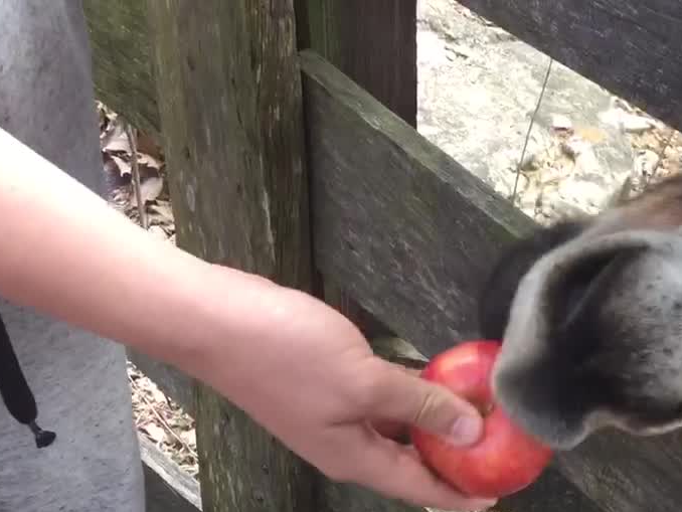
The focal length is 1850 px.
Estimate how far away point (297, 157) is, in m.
1.091
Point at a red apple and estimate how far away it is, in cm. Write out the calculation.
Position in the image: (498, 439)
Edges: (452, 347), (502, 496)
Size in the image = sqrt((502 - 452)**2 + (496 - 347)**2) = 157 px
Real size ~ 7.5 cm
Distance from the camera = focal length * real size / size in the image = 1850 * 7.5 / 157 = 88.4 cm
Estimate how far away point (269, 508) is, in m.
1.253
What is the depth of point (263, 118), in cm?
106.8
